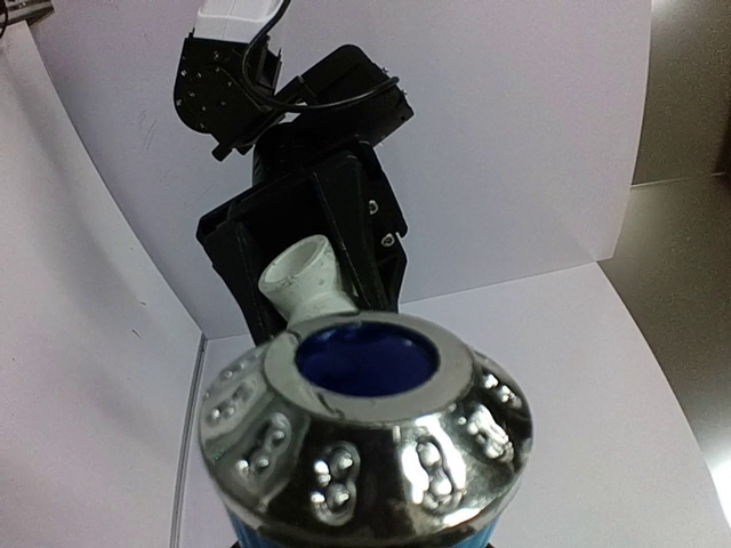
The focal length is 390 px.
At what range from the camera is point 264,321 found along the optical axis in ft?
0.489

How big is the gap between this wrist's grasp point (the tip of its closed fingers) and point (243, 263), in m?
0.103

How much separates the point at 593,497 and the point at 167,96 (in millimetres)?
902

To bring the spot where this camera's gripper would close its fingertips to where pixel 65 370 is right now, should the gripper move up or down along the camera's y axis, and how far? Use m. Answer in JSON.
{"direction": "down", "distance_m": 0.072}

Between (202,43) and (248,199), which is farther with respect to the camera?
(202,43)

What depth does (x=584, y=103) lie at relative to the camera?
0.554 m

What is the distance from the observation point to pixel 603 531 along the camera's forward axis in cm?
43.2

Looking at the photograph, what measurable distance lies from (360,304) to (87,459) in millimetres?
490

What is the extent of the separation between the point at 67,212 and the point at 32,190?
0.075 meters

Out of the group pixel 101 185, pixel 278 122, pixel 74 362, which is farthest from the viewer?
pixel 101 185

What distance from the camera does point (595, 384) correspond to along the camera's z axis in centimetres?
61.9

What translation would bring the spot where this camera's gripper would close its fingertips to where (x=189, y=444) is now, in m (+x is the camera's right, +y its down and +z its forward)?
(-0.323, 0.273, 0.564)

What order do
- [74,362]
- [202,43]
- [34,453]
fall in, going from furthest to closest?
[74,362]
[34,453]
[202,43]

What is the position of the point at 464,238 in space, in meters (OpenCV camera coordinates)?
(0.206, -0.071, 0.740)

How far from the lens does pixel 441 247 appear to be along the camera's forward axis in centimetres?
75.2

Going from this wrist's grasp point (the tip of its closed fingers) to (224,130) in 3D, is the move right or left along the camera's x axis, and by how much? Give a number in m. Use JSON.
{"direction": "left", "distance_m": 0.091}

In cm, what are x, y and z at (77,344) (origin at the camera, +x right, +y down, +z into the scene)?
(-38.1, 9.4, 43.7)

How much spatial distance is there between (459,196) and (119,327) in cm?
61.5

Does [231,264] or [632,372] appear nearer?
[231,264]

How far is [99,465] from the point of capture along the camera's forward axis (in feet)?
1.349

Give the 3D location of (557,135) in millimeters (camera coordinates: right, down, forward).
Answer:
(349, -243, 597)

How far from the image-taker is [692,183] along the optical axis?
1022mm

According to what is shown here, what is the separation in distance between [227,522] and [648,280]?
1047 mm

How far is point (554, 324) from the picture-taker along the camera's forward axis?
736 mm

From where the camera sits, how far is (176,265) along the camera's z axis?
715mm

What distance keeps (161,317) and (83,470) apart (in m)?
0.344

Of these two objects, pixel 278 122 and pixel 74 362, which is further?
pixel 74 362
